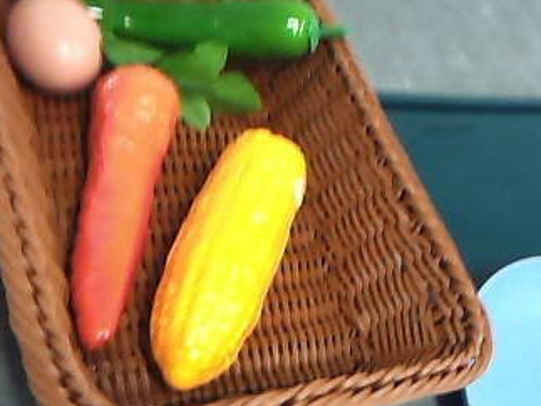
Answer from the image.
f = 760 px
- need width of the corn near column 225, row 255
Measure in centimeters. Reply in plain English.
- The corn near column 225, row 255 is roughly 4.5 centimeters across.
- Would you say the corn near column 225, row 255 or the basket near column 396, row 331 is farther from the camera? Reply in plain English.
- Given the corn near column 225, row 255 and the basket near column 396, row 331, the farther one from the lens is the basket.
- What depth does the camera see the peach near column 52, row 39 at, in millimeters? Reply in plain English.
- In camera coordinates, the peach near column 52, row 39 has a depth of 351 millimeters.
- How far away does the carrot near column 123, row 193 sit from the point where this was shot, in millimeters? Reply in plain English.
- Along the camera's viewing axis, the carrot near column 123, row 193 is 329 millimeters out.
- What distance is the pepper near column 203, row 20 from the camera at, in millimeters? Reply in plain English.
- Seen from the camera, the pepper near column 203, row 20 lies at a depth of 399 millimeters.
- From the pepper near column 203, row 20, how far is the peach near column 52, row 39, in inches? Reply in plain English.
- Going straight from the pepper near column 203, row 20 to the peach near column 52, row 39 covers 3.2 inches.
